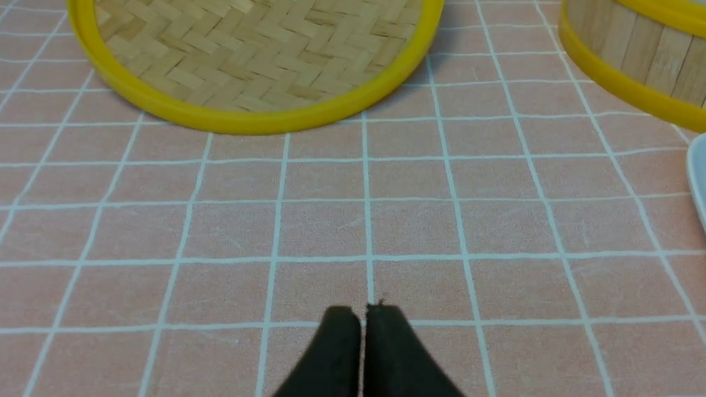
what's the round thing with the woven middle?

a shallow woven tray or basket

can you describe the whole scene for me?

a brownish-pink surface with a grid of pale lines fills most of the view, and its middle is empty. along the top there's a round woven tray with a yellow rim on the left and a wooden-sided container with yellow bands on the right, both cut off by the frame. a pale curved edge peeks in at the right, and dark gripper fingers show at the bottom.

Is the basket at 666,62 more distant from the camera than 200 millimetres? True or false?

true

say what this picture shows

a dark gripper points over a pinkish tiled surface with a yellow-rimmed woven tray, part of a wooden round container and the edge of a pale object.

